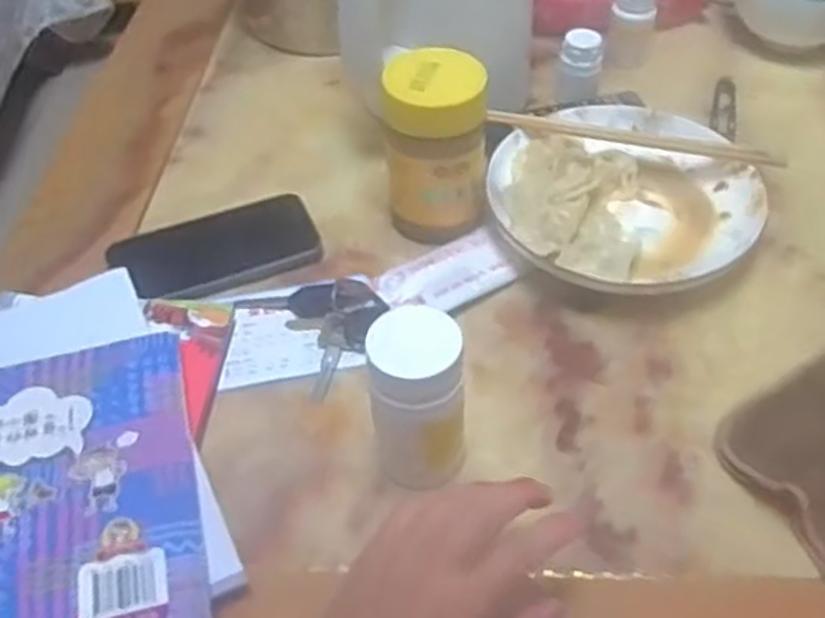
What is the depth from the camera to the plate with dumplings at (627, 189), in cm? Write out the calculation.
Opposite edges: (485, 196), (769, 196)
Actual span parallel to the image plane ≈ 21.5 cm
Apparent span = 769 − 485 = 284 px
Focal length ≈ 880 px
Distance from the camera = focal length × actual span / apparent span = 880 × 21.5 / 284 = 66.6 cm
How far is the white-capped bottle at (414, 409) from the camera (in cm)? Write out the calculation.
Opposite edges: (412, 305), (418, 490)
Actual span parallel to the image plane ≈ 10.3 cm
Apparent span = √((418 − 412)² + (490 − 305)²) = 185 px
Distance from the camera = focal length × actual span / apparent span = 880 × 10.3 / 185 = 49.0 cm
